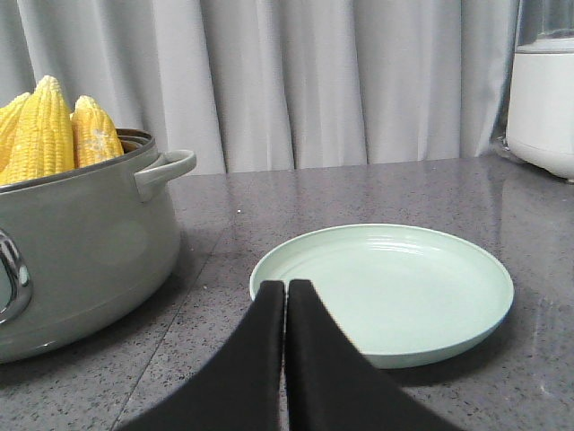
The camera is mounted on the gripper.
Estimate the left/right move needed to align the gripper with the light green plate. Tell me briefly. Estimate: 105mm to the right.
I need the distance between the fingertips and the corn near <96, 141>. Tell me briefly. approx 355mm
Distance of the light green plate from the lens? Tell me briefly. About 357mm.
